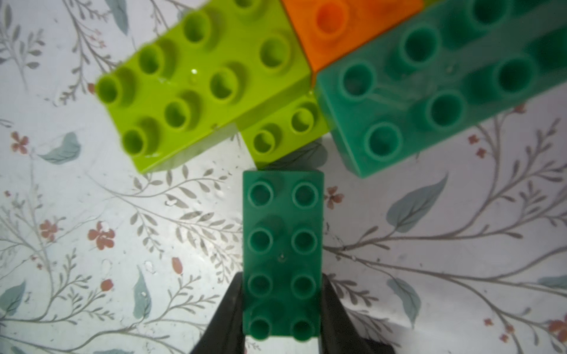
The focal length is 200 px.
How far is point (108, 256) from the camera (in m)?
0.12
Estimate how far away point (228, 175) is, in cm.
10.3
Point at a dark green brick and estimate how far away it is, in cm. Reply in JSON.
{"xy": [282, 233], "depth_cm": 7.7}
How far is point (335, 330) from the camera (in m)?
0.06
